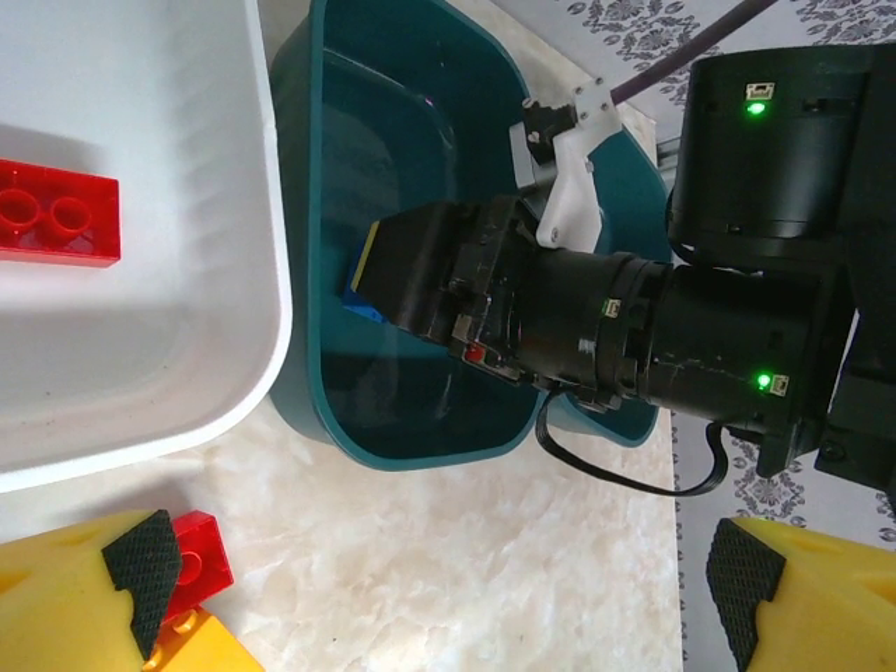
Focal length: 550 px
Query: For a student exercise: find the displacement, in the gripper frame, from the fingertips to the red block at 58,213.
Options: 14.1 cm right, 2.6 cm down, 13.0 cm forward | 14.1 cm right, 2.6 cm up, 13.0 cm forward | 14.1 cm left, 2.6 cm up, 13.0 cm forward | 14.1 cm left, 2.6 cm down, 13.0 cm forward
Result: 14.1 cm left, 2.6 cm up, 13.0 cm forward
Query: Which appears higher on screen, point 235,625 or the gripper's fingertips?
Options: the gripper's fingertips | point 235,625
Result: the gripper's fingertips
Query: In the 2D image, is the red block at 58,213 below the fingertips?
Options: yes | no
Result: no
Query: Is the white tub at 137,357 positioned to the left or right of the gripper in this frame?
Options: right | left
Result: left
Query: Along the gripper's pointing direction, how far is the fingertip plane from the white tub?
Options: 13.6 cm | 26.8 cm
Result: 13.6 cm
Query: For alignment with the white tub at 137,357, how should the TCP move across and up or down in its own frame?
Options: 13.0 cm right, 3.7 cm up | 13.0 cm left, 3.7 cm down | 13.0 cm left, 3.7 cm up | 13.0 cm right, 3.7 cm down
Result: 13.0 cm left, 3.7 cm down
